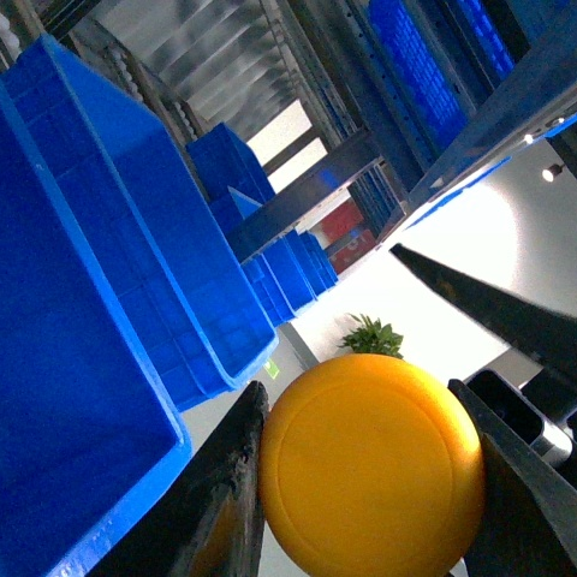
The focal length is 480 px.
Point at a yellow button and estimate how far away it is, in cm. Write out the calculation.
Location: (373, 470)
Endpoints: (260, 465), (482, 465)
Size in the image = 482 − 260 = 222 px
True size ≈ 3.7 cm
Distance = focal length × true size / size in the image = 480 × 3.7 / 222 = 8.0 cm
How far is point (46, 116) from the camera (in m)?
0.465
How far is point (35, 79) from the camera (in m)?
0.464
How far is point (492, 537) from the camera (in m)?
0.079
